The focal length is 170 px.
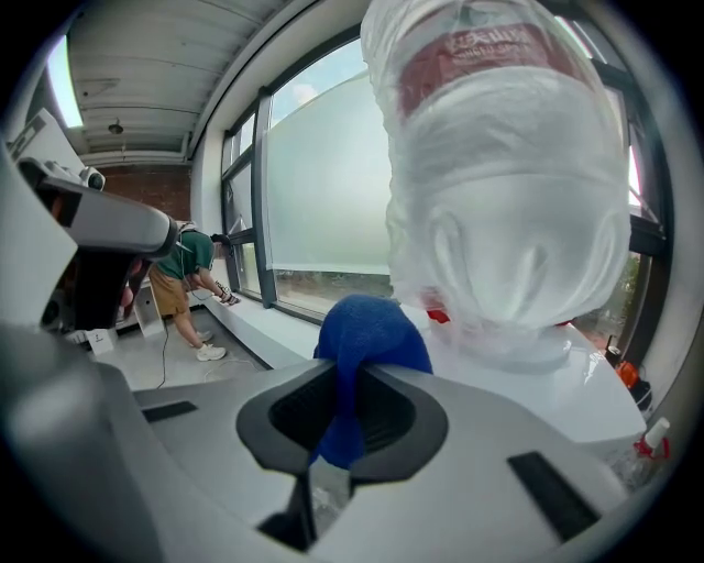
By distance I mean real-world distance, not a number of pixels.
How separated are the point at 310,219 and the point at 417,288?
3.376 feet

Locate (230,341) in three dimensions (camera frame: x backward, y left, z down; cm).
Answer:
(-146.8, 127.3, 66.8)

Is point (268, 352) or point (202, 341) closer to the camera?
point (268, 352)

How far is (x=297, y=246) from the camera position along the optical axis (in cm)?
117.3

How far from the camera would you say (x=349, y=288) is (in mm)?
1077

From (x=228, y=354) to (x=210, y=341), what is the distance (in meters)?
0.420

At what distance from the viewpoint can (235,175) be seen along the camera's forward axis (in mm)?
1556

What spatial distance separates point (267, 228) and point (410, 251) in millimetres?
1457

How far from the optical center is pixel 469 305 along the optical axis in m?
0.111

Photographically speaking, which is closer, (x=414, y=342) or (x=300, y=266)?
(x=414, y=342)

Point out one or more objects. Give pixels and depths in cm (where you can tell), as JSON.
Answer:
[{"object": "cloth", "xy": [369, 335], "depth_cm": 9.8}, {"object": "person", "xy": [182, 264]}, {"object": "bottle", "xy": [506, 166]}]

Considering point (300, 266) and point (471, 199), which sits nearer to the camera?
point (471, 199)

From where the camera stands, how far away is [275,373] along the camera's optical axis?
0.077 m

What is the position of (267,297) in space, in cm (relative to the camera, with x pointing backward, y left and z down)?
(-141.0, 75.5, 17.5)

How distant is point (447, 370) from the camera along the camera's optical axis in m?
0.122

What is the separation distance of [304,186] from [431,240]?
3.750 feet

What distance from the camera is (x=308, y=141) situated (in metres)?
0.922

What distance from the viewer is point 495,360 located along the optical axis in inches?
4.23
